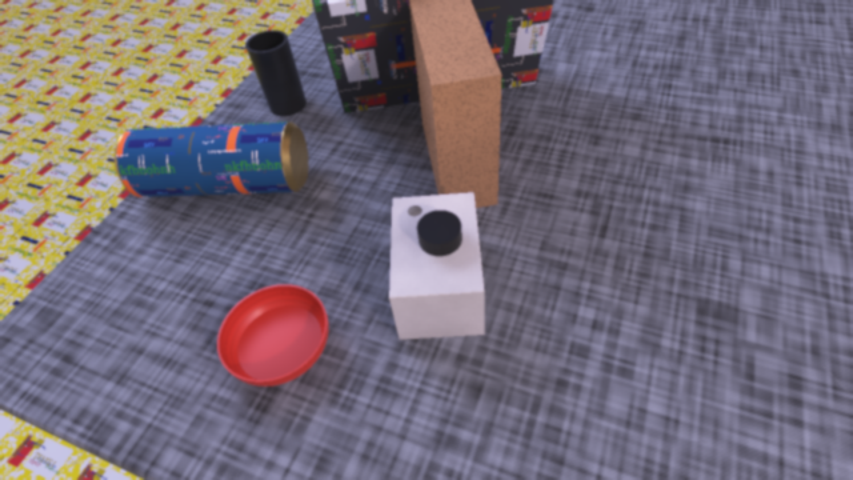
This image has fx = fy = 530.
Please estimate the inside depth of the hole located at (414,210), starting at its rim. approx. 0.005 m
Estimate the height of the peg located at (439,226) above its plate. approx. 0.012 m
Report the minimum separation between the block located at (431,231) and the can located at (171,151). approx. 0.091 m
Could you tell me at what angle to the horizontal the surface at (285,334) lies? approx. 0 degrees
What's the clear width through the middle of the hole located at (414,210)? approx. 0.009 m
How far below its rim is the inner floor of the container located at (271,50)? approx. 0.060 m
